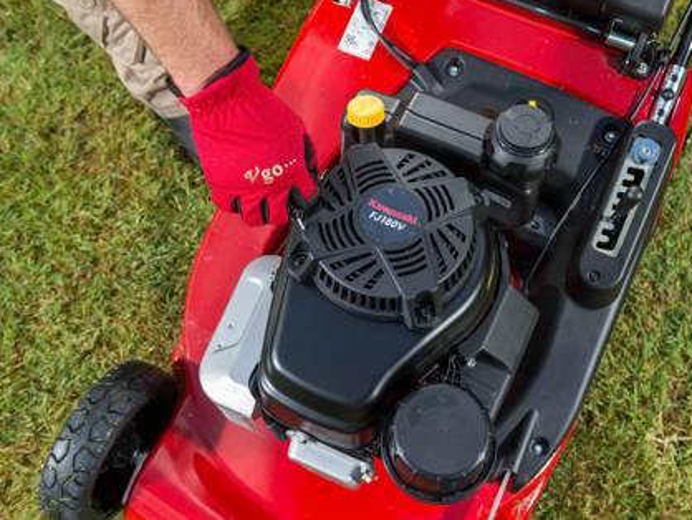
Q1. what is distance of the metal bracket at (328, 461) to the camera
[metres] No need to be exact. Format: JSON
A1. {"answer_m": 1.3}

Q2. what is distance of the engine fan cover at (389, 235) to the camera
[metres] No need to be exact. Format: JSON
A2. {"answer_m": 1.2}

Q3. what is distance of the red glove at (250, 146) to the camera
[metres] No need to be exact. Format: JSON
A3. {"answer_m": 1.4}

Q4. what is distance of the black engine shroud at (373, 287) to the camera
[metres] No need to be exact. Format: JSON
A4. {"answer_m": 1.2}

